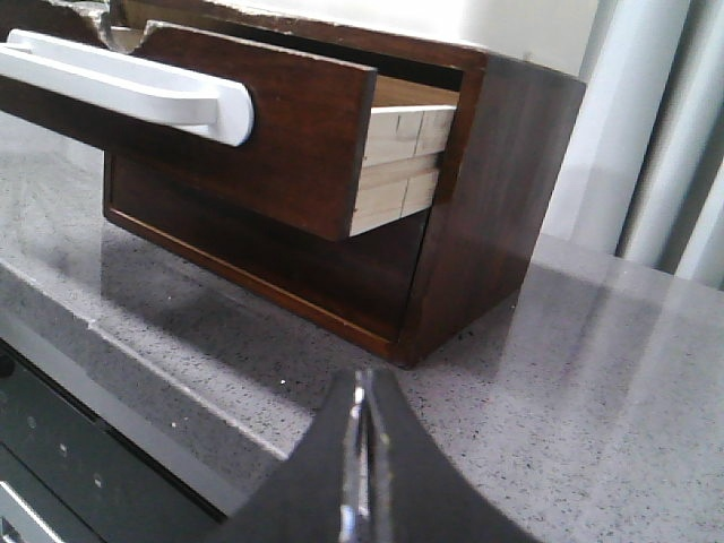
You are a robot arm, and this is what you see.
Depth of the surface at (130, 91) from the viewer? Answer: 25.8 cm.
Would the surface at (402, 192) be more than 70 cm from the camera in this shot? True or false? Answer: False.
Judging from the image, how far is the surface at (475, 256) from the surface at (594, 76)? Answer: 44.1 cm.
Is the surface at (690, 205) nearer to the camera than the surface at (144, 363), or the other way round? Answer: The surface at (144, 363).
Looking at this photo, is the surface at (594, 76) or the surface at (421, 112) farther from where the picture was taken? Answer: The surface at (594, 76).
Depth estimate for the surface at (475, 256), please. Answer: 41.0 cm.
I'm wondering how far the surface at (144, 363) is from the surface at (421, 112). Answer: 21.9 cm.
